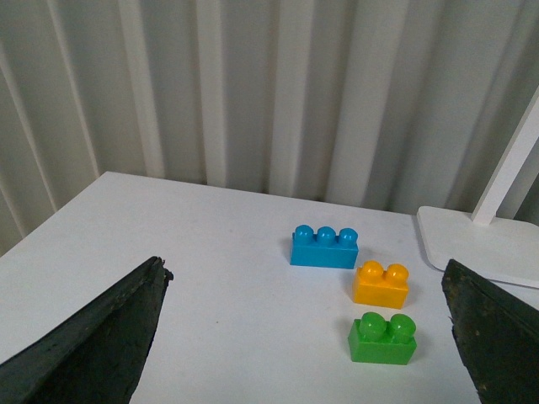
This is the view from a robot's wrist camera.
Prompt: how far sideways is the yellow block from the tool tip
[inches]
Response: Right: 5.4 in

Prompt: Report the depth value at the yellow block. [inches]
Response: 17.0 in

Prompt: The yellow block relative to the end effector axis, up/down, as seen from the wrist camera in inches?
Response: Down: 9.4 in

